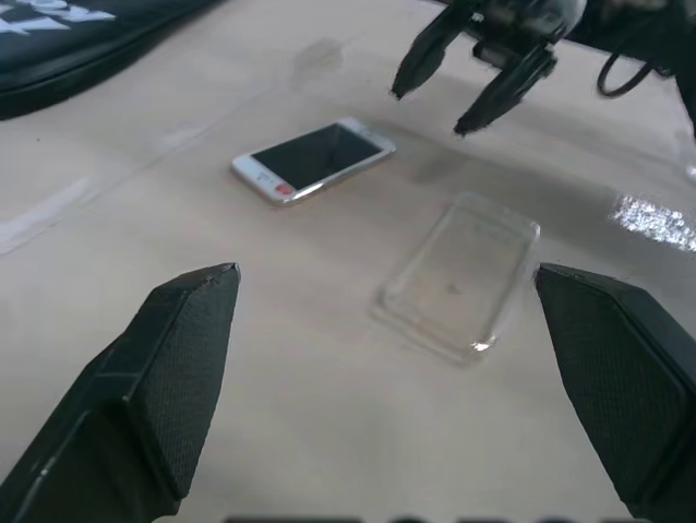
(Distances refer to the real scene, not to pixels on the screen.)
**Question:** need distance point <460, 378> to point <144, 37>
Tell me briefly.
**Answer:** Estimated: 386 millimetres.

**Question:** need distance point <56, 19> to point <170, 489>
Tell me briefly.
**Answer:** Estimated: 429 millimetres.

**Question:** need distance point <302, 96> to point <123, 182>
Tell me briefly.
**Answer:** Estimated: 179 millimetres.

